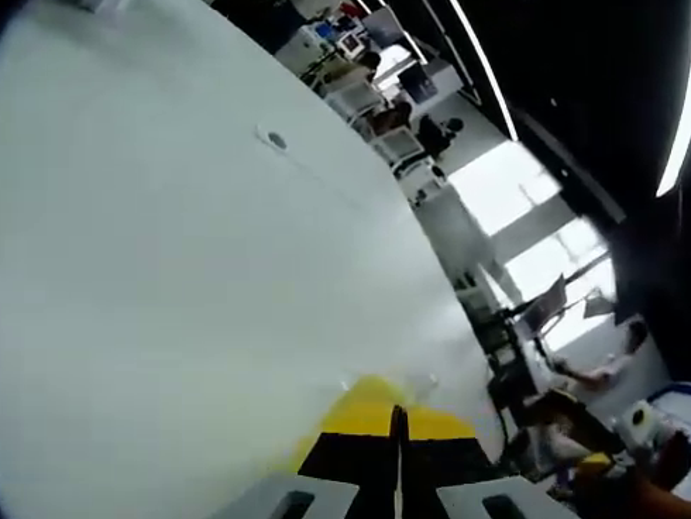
<question>Could you check which is nearer to the camera, the point at column 528, row 334 or the point at column 209, row 412?</question>
<answer>the point at column 209, row 412</answer>
<question>Guess how far the point at column 484, row 185 is from the lens. I need it in metres.</question>
<answer>about 4.990m</answer>
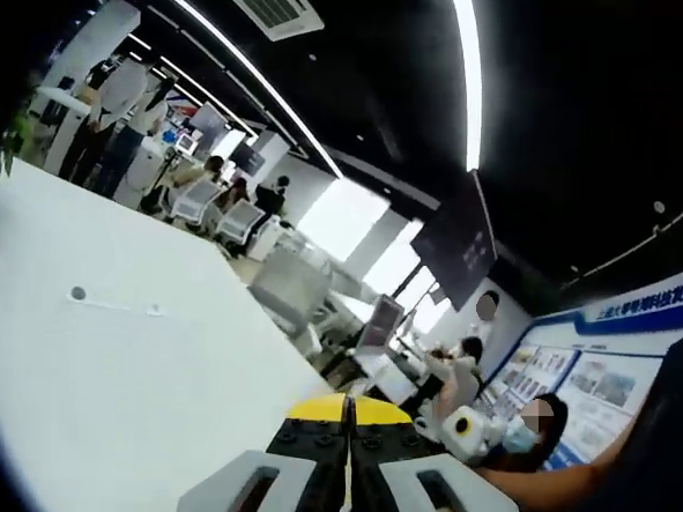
<question>Could you check which is nearer to the camera, the point at column 206, row 173 or the point at column 364, row 222?</question>
<answer>the point at column 206, row 173</answer>
<question>Guess how far the point at column 206, row 99 is from the lens. I need it in metres.</question>
<answer>about 5.027m</answer>
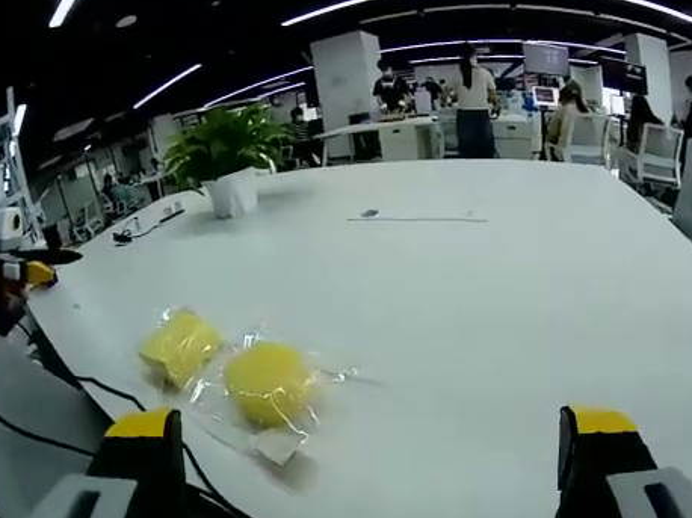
<question>Could you check which is nearer to the camera, the point at column 221, row 249 or the point at column 117, row 186?</question>
<answer>the point at column 221, row 249</answer>
<question>Guess how far the point at column 334, row 114 is from the lens. I need it in metres.</question>
<answer>about 5.621m</answer>
